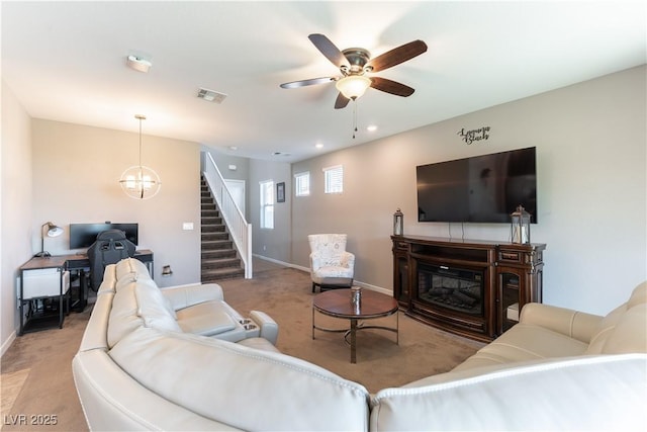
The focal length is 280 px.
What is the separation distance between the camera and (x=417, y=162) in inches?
169

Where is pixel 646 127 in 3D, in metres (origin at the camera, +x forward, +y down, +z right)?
(2.46, -0.77, 2.84)

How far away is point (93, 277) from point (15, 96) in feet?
7.22

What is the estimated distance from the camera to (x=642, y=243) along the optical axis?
8.16 ft

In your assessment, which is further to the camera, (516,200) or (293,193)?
(293,193)

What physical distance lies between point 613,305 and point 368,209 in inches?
128

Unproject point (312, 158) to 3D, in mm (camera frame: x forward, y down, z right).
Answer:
(6414, -1321, -243)

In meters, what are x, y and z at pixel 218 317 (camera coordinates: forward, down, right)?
(2.13, 0.77, -0.80)

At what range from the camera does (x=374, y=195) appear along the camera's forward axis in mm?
4965

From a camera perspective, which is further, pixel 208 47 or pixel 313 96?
pixel 313 96

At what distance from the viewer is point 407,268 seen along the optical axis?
3828 millimetres

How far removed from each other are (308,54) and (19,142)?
11.9ft

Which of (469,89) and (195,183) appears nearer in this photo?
(469,89)

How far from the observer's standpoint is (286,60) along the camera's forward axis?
2.38 m

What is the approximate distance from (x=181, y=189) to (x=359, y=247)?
11.2 feet

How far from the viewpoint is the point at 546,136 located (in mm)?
3027

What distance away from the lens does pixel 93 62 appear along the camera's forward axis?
2400 millimetres

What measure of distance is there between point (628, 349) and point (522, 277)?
2.13 meters

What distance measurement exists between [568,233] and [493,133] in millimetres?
1388

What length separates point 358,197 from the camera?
5.29m

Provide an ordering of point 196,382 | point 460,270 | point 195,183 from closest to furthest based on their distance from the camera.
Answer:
1. point 196,382
2. point 460,270
3. point 195,183

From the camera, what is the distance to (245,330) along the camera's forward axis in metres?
1.96

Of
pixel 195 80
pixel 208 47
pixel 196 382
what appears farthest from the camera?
pixel 195 80
